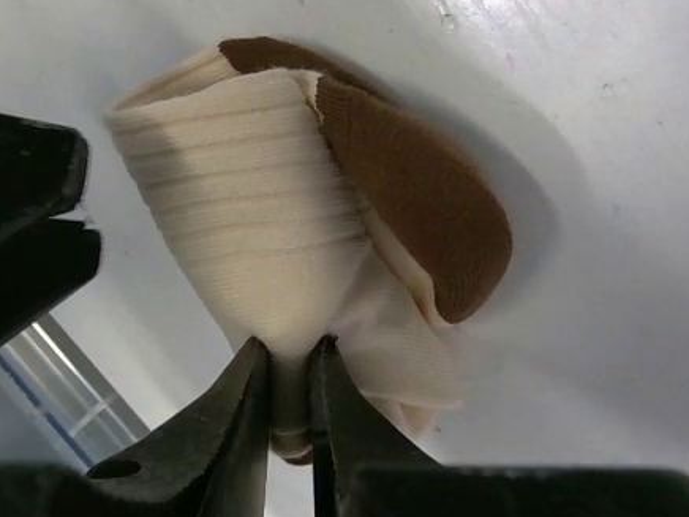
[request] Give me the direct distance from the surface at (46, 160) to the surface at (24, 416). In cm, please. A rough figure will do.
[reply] Around 32 centimeters, point to point.
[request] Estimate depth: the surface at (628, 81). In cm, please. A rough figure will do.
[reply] 12 centimeters or so.
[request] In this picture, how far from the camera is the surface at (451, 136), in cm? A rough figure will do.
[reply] Somewhere near 14 centimeters.
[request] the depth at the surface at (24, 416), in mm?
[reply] I'd estimate 365 millimeters.
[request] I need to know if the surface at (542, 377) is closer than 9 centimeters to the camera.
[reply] no
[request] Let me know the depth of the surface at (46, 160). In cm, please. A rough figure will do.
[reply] 10 centimeters.
